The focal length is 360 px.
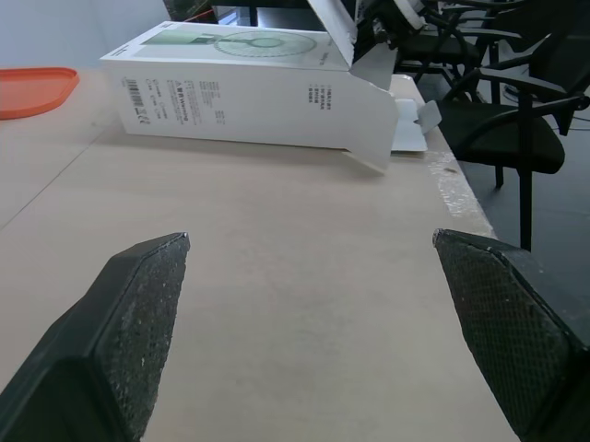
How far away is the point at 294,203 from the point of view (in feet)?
0.998

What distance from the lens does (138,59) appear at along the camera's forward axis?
13.11 inches

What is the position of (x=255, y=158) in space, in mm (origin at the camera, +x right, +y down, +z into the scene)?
(-39, -61, 360)

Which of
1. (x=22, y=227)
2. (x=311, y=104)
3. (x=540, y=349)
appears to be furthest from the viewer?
(x=311, y=104)

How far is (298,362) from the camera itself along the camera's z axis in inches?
7.59

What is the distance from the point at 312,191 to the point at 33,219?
22.5 cm

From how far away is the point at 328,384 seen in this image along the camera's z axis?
0.184 metres

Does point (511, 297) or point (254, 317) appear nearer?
point (511, 297)

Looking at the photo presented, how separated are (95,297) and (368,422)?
0.151 meters

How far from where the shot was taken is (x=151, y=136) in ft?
1.274

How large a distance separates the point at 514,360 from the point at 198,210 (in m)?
0.259

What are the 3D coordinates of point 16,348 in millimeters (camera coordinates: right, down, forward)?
(-151, 70, 193)

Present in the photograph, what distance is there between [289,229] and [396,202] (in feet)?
0.323

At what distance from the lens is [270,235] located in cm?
27.1

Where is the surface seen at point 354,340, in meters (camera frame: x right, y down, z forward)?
(0.034, 0.068, 0.204)

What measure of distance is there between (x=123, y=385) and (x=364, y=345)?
0.161 m

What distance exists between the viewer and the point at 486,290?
3.01 inches

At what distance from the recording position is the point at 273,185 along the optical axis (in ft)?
1.067

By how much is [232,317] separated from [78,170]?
0.229 metres

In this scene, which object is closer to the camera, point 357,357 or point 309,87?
point 357,357

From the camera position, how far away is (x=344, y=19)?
1.224 feet

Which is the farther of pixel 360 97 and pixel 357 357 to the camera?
pixel 360 97

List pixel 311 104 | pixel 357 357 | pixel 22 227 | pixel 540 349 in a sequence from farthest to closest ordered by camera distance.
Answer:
1. pixel 311 104
2. pixel 22 227
3. pixel 357 357
4. pixel 540 349
